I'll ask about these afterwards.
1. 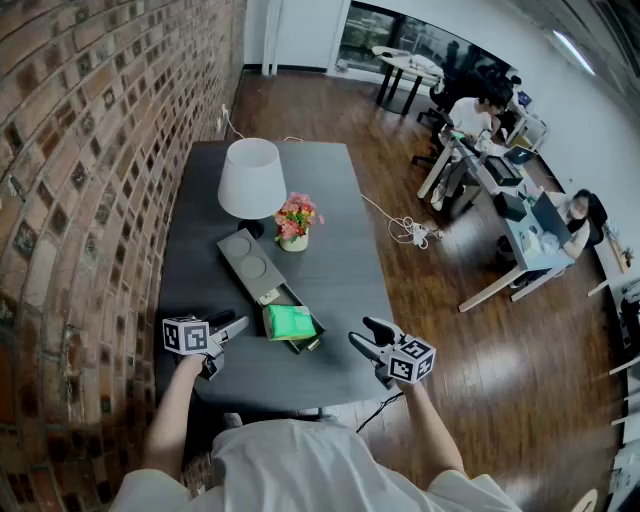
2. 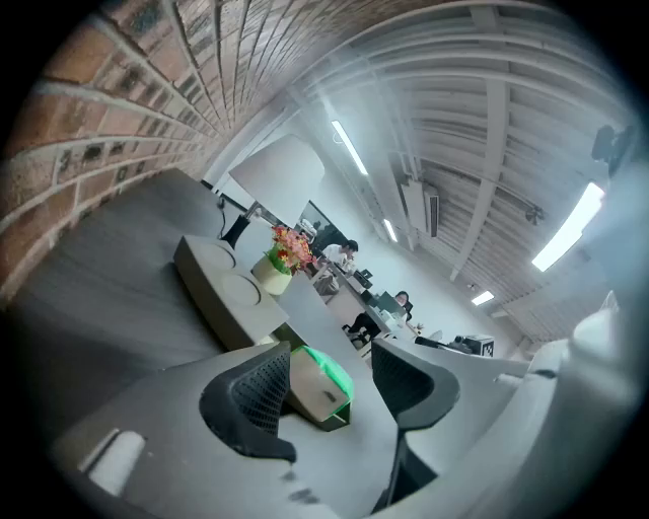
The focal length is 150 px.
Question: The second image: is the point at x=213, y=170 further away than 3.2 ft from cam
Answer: yes

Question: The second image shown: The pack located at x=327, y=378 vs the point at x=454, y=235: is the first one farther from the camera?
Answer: no

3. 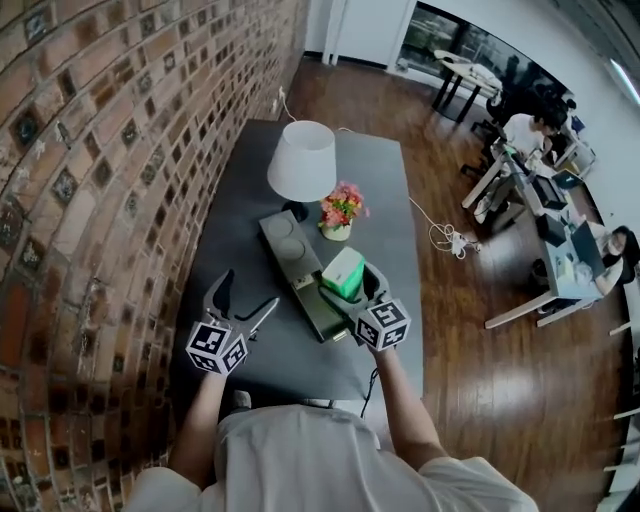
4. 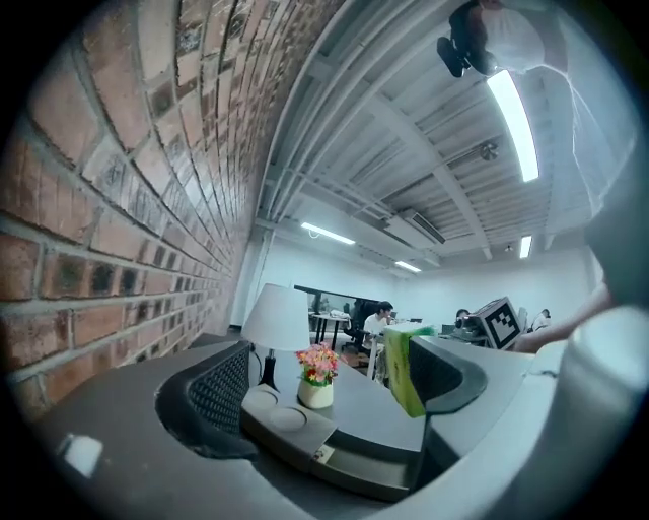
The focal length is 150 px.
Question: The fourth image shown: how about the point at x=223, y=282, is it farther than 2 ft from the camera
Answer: yes

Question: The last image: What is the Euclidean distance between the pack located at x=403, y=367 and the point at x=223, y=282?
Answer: approximately 4.9 ft

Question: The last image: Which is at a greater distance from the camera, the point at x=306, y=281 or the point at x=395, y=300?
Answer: the point at x=395, y=300

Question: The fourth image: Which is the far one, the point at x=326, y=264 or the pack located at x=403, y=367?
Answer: the point at x=326, y=264

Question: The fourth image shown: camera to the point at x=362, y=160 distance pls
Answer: approximately 6.0 ft

